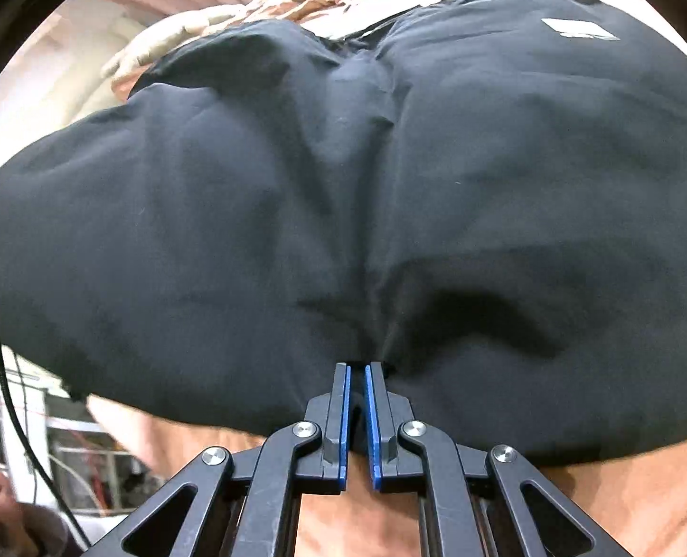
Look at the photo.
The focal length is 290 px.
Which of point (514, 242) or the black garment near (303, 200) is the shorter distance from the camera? Point (514, 242).
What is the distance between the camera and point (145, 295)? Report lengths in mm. 152 mm.
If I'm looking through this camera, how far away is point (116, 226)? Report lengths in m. 0.164 m.
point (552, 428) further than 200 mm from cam No.
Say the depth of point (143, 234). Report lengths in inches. 6.3 in.
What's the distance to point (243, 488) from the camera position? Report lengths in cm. 5.8 cm.
